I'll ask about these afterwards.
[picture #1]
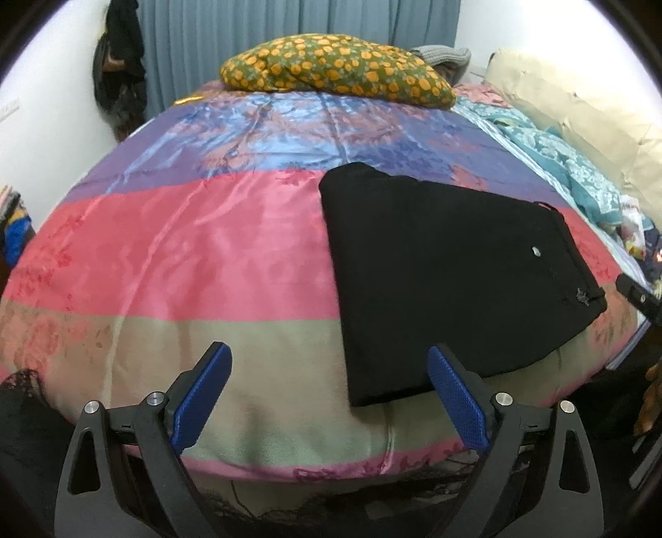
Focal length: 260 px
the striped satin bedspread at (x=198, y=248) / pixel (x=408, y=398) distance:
9.0 inches
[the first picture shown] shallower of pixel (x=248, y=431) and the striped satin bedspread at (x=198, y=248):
pixel (x=248, y=431)
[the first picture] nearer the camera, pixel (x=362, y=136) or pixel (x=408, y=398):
pixel (x=408, y=398)
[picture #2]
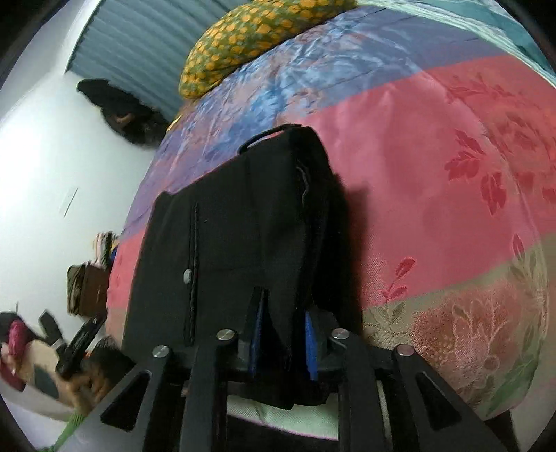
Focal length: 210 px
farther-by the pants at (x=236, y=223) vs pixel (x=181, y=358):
3.0 inches
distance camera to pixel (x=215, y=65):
26.3 inches
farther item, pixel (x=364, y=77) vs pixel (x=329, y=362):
pixel (x=364, y=77)
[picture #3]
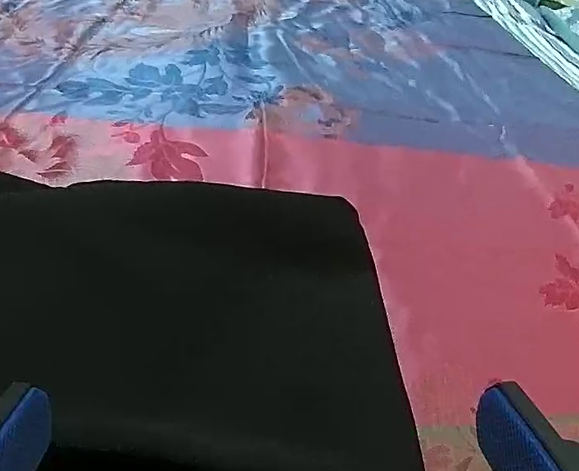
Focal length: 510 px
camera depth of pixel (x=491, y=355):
8.8 inches
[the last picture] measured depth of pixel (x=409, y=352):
8.7 inches
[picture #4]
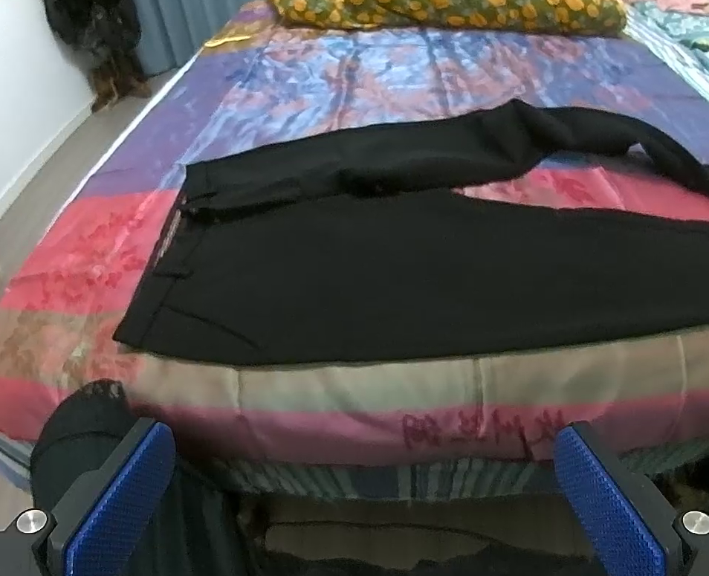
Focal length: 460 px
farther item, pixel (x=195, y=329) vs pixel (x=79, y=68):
pixel (x=79, y=68)
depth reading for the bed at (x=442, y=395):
14.1 inches
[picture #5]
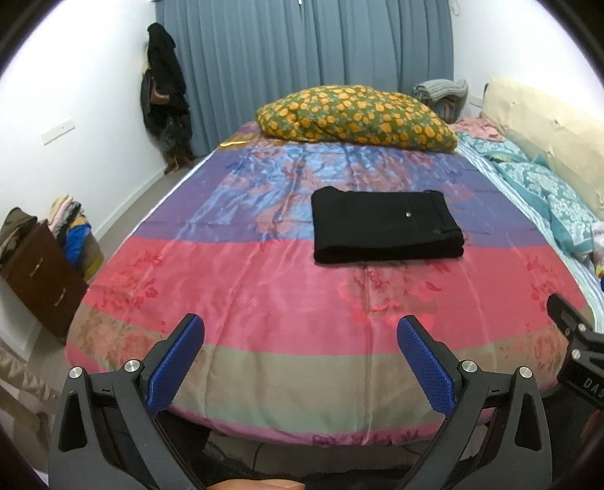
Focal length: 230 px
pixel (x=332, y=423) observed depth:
8.4 inches
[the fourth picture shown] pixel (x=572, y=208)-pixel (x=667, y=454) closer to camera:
pixel (x=667, y=454)
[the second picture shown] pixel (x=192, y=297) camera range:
5.7 inches
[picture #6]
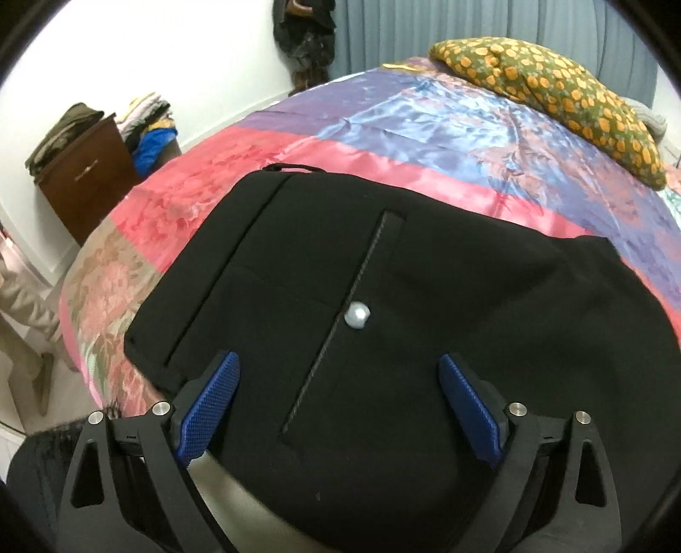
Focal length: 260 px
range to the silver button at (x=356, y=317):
4.2 inches
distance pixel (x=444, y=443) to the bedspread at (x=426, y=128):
14.9 inches
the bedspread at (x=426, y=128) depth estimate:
12.5 inches
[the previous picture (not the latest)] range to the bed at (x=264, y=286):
15.2 inches
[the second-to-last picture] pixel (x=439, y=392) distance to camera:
2.5 inches
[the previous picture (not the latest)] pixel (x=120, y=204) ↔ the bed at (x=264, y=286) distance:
83.5 inches
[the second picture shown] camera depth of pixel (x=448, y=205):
4.3 inches
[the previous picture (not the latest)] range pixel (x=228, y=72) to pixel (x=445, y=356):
106.5 inches
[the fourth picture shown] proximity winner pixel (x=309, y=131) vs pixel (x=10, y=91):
pixel (x=309, y=131)
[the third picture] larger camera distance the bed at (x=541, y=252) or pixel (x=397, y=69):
pixel (x=397, y=69)
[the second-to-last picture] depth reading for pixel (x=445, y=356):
2.8 inches
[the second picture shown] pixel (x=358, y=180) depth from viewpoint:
6.4 inches
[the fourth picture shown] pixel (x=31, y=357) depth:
16.9 inches
